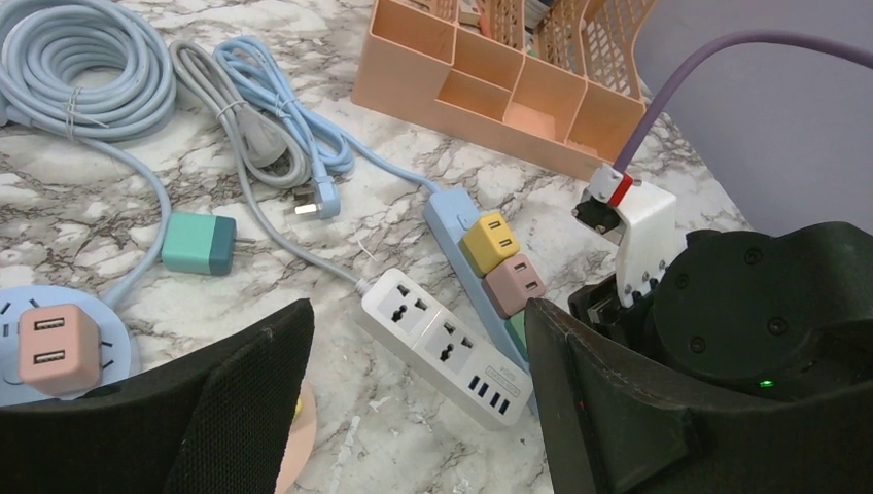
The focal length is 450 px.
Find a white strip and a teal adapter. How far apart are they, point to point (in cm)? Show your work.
White strip: at (443, 345), depth ≈ 35.9 cm
Teal adapter: at (199, 244), depth ≈ 32.7 cm
Gap across the image ≈ 19.7 cm
Depth gap = 35.9 - 32.7 = 3.2 cm
Distance = √(gap across the image² + depth gap²) = √(19.7² + 3.2²) = 20.0 cm
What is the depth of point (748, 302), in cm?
15.9
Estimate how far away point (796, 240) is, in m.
0.15
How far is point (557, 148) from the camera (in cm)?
51.3
